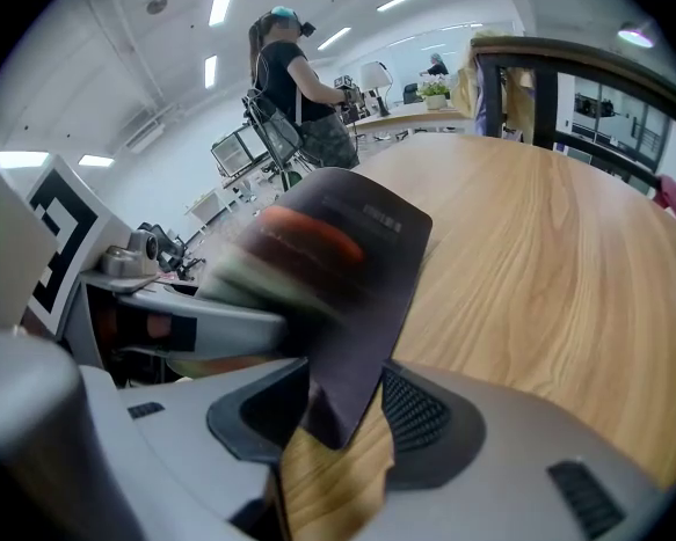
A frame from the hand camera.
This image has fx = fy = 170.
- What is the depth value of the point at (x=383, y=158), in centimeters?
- About 34.5 cm from the camera.
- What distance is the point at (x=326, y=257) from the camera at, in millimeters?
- Close to 126 mm.
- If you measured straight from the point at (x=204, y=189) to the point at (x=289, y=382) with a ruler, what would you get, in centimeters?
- approx 502.4 cm
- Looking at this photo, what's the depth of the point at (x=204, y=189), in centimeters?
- Maybe 341.3 cm.
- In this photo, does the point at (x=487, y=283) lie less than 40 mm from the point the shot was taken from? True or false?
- False.
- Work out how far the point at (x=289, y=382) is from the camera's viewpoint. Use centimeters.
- Around 8.4 cm.
